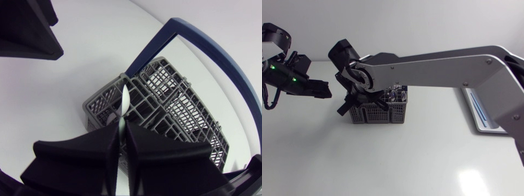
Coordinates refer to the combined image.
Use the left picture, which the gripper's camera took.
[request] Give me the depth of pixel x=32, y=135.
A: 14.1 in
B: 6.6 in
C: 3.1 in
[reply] B
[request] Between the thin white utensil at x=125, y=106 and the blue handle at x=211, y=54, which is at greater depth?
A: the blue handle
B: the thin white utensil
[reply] B
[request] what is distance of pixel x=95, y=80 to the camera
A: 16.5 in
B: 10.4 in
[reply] B
